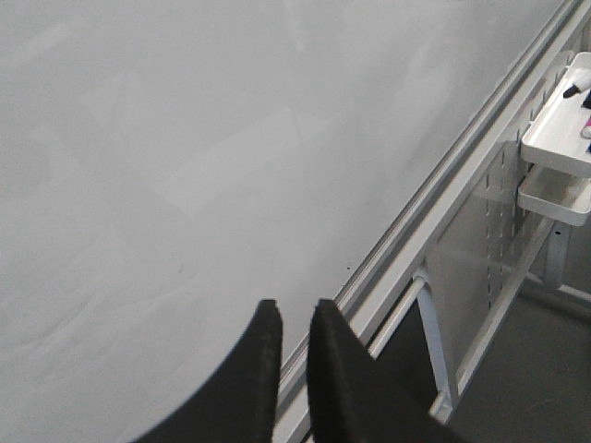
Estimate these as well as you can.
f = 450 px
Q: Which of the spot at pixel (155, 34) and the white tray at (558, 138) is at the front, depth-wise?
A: The spot at pixel (155, 34) is nearer the lens.
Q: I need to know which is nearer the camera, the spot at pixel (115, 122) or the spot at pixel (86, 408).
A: Should be the spot at pixel (115, 122).
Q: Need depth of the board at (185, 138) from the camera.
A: The depth is 18.3 centimetres.
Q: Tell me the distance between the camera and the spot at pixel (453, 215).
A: About 41.6 centimetres from the camera.
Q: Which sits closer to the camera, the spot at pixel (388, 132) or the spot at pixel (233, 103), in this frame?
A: Looks like the spot at pixel (233, 103).
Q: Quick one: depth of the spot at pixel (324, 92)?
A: Its depth is about 23.6 centimetres.
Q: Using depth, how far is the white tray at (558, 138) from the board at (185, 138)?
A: Best guess: 48.4 centimetres.
